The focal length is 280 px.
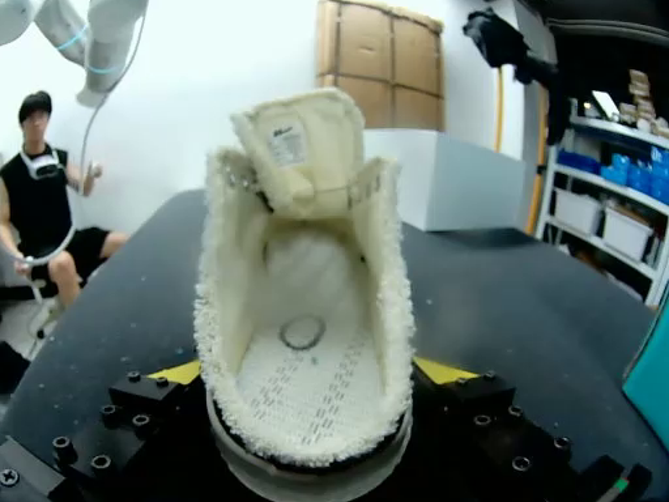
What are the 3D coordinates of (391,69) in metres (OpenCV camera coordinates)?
(0.346, -1.052, 1.339)

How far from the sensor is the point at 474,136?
1.733 metres

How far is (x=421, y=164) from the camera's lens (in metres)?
0.368

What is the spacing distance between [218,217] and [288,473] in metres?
0.098

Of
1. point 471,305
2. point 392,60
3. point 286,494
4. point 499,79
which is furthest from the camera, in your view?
point 392,60

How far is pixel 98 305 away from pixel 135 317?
0.044m

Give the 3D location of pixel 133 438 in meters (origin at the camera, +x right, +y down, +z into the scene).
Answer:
(-0.051, 0.048, 0.045)

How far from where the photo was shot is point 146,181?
126.1cm

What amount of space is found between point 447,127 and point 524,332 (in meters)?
1.849

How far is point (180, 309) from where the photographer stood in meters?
0.164

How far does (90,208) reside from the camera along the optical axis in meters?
1.170

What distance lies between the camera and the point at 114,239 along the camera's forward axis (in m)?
1.037

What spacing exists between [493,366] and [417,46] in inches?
73.21

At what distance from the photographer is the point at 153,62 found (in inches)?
39.86

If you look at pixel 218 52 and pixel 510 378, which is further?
pixel 218 52

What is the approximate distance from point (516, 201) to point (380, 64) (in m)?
1.280

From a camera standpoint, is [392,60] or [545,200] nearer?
[392,60]

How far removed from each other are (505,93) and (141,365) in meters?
2.417

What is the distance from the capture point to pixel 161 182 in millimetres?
1291

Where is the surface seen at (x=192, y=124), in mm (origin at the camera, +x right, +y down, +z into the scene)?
(-747, -692, 1241)

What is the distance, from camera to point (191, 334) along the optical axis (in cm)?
14.2

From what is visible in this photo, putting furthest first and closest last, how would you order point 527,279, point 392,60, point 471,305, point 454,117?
1. point 454,117
2. point 392,60
3. point 527,279
4. point 471,305

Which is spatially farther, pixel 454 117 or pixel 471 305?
pixel 454 117
